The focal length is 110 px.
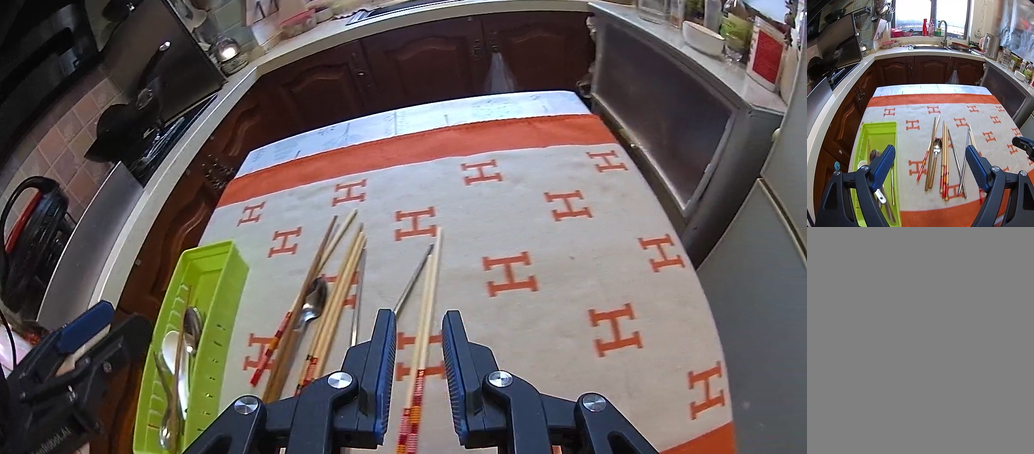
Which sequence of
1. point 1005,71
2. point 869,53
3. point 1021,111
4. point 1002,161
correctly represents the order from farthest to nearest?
point 869,53, point 1005,71, point 1021,111, point 1002,161

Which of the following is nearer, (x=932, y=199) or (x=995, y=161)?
(x=932, y=199)

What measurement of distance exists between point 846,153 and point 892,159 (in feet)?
1.500

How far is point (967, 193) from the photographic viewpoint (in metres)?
0.199

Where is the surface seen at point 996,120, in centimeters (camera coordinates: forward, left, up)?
(38.1, -32.8, -2.7)

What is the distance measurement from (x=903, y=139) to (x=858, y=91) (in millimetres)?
475

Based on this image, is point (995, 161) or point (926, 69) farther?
point (926, 69)

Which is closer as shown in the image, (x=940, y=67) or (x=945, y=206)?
(x=945, y=206)

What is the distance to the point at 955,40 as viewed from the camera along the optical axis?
1.192 metres

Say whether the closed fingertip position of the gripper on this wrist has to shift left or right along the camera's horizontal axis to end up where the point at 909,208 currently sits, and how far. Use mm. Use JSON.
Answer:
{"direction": "left", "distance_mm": 42}

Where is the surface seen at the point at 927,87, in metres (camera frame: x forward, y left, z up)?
(0.561, -0.035, 0.139)

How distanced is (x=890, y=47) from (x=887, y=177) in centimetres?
123.5

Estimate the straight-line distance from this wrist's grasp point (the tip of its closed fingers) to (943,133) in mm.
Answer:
224

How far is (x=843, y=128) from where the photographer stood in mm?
411

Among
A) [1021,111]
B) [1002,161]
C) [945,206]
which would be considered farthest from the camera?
[1021,111]

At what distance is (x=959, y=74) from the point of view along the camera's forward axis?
999 mm

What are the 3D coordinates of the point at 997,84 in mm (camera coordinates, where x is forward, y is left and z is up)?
(777, -696, 278)

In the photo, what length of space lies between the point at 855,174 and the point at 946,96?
479 millimetres

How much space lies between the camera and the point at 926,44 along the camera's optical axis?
47.12 inches

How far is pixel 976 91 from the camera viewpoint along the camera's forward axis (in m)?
0.545

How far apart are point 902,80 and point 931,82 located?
0.287 meters

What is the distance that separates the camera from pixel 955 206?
177 millimetres

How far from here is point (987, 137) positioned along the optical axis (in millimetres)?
325

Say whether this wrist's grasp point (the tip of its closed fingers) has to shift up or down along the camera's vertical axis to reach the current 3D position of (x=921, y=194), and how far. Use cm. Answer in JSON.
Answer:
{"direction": "down", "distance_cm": 15.5}

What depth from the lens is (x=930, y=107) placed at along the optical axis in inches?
17.19

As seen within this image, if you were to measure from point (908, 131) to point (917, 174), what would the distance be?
5.54 inches

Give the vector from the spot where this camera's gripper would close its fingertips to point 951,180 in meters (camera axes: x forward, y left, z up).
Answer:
(0.104, -0.067, -0.132)
